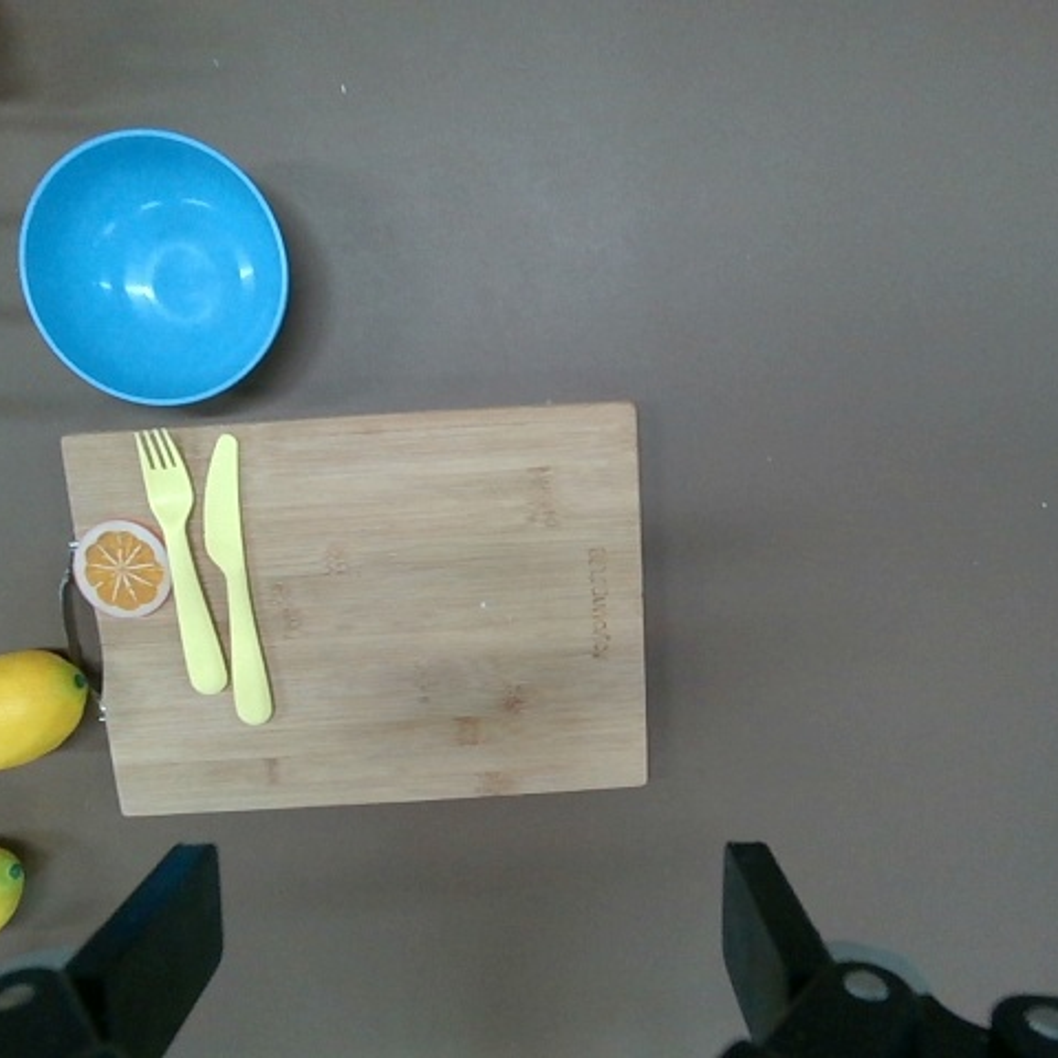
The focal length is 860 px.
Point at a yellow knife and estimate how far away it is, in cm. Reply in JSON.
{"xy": [223, 474], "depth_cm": 48.8}
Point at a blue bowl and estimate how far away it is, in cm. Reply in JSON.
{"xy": [155, 265], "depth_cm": 46.3}
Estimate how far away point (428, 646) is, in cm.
51.4
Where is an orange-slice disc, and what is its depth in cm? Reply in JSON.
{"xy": [120, 560], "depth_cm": 49.3}
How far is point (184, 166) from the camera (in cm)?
43.2
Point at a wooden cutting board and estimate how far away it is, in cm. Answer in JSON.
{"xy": [444, 560], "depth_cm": 50.4}
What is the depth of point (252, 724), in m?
0.517
